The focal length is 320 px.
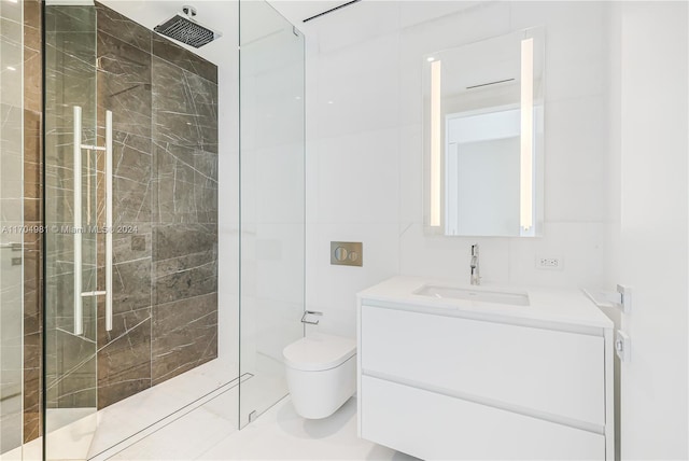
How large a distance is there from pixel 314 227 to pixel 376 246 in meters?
0.50

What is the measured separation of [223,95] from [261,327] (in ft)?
6.65

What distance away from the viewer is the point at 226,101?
2.77m

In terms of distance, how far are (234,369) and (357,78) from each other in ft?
7.98

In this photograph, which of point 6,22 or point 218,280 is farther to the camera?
point 218,280

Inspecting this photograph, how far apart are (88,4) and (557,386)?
2646 mm

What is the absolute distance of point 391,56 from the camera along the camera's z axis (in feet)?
6.60

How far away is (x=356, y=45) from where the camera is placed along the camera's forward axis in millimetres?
2125

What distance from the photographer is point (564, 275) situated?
5.19 ft

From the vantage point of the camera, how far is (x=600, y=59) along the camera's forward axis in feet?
4.93

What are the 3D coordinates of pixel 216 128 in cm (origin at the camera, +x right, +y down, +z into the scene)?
(-112, -89, 281)

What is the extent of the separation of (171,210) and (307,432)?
1.84m

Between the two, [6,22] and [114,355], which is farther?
[114,355]

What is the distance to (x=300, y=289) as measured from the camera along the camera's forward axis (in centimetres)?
232

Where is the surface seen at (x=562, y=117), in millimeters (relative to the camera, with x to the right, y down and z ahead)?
(1077, -556, 1578)

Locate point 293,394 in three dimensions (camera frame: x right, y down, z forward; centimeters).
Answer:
(-29, 92, 178)

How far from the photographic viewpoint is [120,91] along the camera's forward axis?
2.13 meters

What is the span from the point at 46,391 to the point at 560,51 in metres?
2.79

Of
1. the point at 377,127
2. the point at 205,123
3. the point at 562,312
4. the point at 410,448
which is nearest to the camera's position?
the point at 562,312

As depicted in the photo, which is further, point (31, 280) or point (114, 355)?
point (114, 355)

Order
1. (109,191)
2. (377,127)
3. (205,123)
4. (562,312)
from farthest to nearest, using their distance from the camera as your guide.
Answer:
(205,123)
(377,127)
(109,191)
(562,312)

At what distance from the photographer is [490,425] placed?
4.18 feet

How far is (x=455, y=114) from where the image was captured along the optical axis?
5.95 feet
